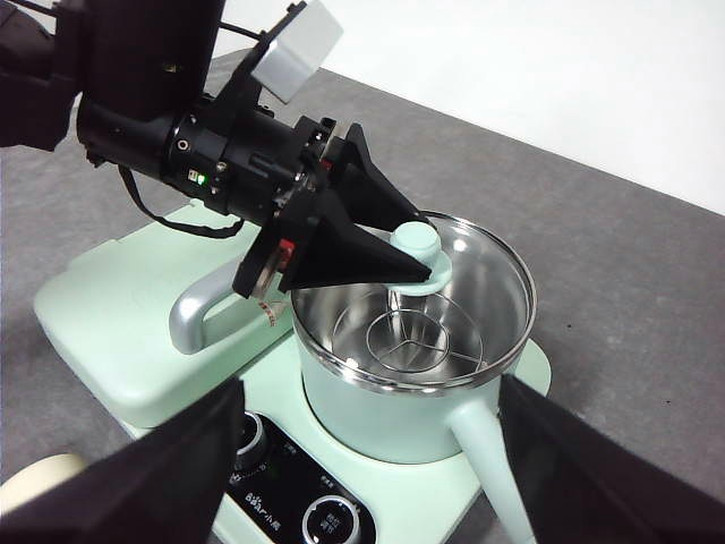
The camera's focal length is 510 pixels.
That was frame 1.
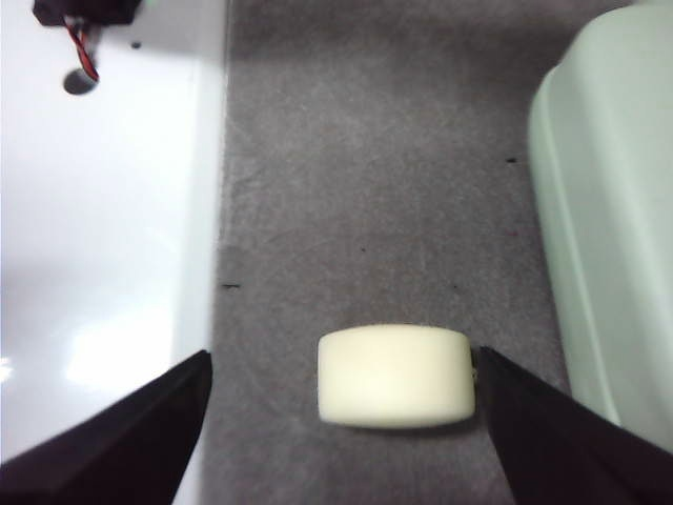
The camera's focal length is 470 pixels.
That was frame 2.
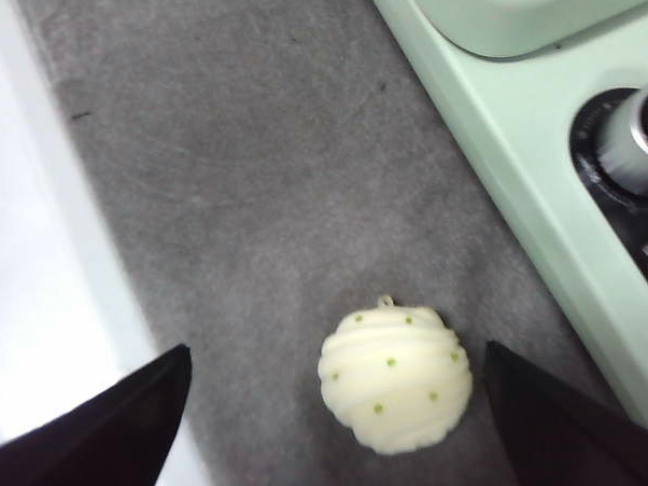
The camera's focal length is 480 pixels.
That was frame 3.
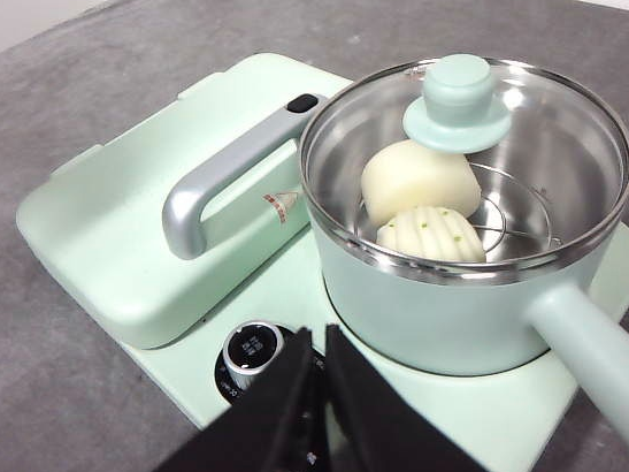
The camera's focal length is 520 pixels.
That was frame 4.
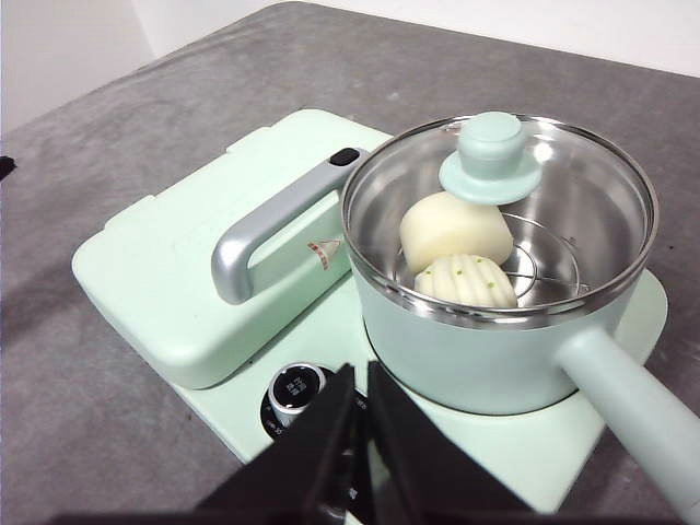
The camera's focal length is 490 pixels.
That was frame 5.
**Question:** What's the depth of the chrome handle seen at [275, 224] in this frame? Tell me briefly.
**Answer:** Roughly 303 mm.

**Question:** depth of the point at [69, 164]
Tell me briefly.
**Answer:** Maybe 625 mm.

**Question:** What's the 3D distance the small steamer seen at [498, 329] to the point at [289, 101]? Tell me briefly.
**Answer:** 540 mm or so.

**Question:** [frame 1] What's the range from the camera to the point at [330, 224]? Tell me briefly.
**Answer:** 261 mm or so.

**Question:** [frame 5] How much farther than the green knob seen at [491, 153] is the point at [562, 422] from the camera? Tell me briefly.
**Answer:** Approximately 35 mm.

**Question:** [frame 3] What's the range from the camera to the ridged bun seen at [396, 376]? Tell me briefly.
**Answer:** I'd say 168 mm.

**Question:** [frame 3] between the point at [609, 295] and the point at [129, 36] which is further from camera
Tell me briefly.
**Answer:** The point at [129, 36], it's more distant.

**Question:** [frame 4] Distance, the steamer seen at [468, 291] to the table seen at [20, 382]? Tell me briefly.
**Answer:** About 320 mm, straight-line.

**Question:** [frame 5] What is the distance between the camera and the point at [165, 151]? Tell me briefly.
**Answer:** 618 mm from the camera.

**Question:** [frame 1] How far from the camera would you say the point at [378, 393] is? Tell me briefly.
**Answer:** 286 mm or so.

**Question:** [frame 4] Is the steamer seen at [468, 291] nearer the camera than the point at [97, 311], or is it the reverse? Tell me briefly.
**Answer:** The steamer seen at [468, 291] is closer.

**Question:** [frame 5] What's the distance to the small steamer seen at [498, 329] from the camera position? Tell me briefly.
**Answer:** Depth: 215 mm.

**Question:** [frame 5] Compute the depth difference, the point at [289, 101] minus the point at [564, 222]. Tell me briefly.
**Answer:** Around 363 mm deeper.

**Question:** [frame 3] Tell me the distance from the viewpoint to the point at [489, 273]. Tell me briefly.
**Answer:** The depth is 211 mm.

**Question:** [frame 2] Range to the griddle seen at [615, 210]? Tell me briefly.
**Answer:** Looks like 147 mm.

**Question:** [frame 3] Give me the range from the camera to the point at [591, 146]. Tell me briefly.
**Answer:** Roughly 164 mm from the viewpoint.

